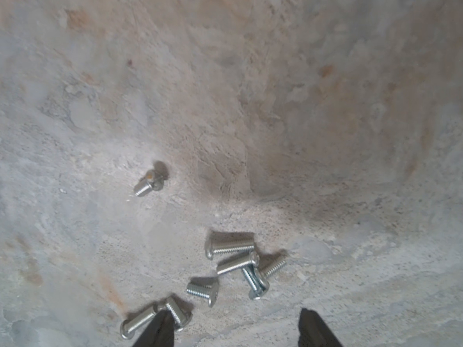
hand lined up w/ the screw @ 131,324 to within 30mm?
no
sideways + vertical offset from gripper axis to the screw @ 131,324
59mm to the left; 48mm down
